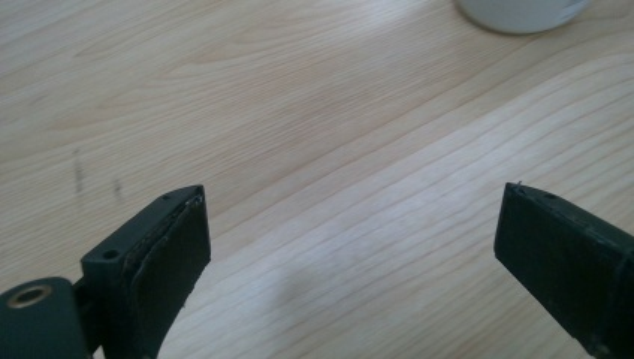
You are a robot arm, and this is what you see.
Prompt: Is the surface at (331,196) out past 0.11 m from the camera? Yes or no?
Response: Yes

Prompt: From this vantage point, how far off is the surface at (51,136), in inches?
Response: 7.7 in

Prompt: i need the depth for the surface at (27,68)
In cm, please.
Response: 22.5 cm

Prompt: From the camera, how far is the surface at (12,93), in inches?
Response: 8.5 in

